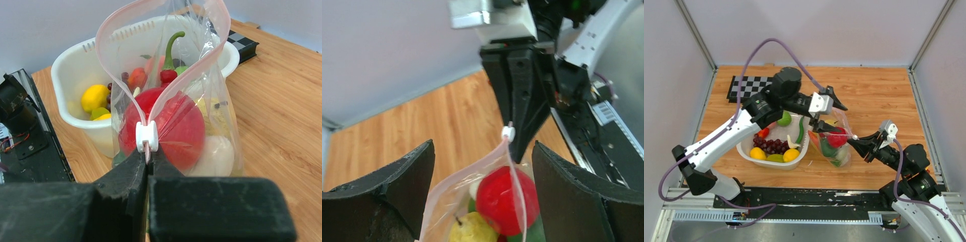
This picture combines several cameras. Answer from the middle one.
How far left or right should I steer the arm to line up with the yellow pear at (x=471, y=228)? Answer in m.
left: 0.016 metres
